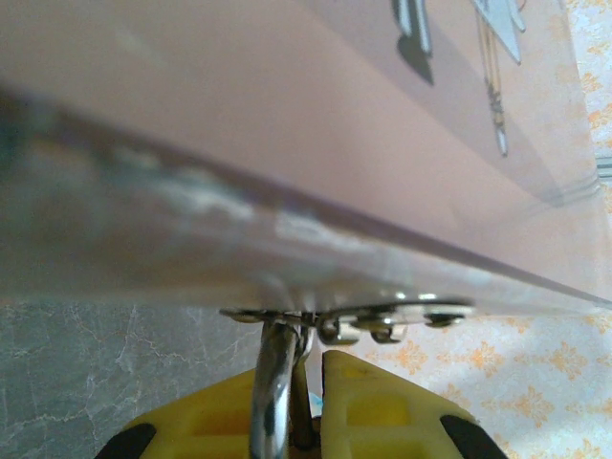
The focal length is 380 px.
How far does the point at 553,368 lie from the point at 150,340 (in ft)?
2.128

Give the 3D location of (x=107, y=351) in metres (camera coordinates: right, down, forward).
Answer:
(-0.086, 0.054, 0.166)

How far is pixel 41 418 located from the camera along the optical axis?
13.4 cm

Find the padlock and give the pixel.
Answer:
(271, 382)

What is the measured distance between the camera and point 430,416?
0.061 metres

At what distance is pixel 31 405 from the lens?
0.130 metres

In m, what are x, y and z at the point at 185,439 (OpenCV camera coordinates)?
(-0.018, 0.032, 0.057)

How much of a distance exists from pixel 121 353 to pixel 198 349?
75mm

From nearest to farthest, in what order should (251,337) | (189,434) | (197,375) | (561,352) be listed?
(189,434) → (197,375) → (251,337) → (561,352)

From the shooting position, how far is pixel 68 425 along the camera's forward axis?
144 mm

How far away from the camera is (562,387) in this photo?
585mm

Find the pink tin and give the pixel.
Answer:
(287, 115)

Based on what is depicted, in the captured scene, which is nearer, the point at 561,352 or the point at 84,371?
the point at 84,371

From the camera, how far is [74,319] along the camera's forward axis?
14.9 cm

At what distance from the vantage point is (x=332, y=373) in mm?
78

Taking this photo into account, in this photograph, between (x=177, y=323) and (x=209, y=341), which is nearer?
(x=177, y=323)

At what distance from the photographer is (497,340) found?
63.1cm

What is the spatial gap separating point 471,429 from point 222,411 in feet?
0.136

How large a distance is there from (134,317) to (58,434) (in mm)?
57
